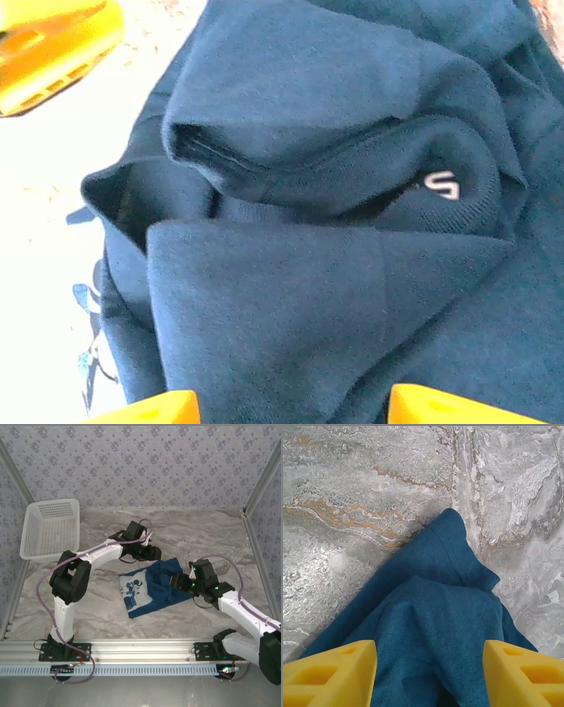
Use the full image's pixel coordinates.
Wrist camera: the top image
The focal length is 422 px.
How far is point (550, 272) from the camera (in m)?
0.133
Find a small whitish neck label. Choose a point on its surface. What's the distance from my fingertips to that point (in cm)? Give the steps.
Where the fingertips would meet: pixel (293, 406), depth: about 9.3 cm
Small whitish neck label: pixel (440, 184), depth: about 14.7 cm
Ahead = object depth - fingertip depth = 14.7 - 9.3 = 5.4 cm
Right of the fingertips: about 5.2 cm
Down from the fingertips: about -5.7 cm
Straight-line distance = sqrt(ahead^2 + right^2 + down^2) = sqrt(5.4^2 + 5.2^2 + (-5.7)^2) = 9.4 cm
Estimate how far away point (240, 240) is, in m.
0.123
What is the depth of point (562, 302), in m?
0.131
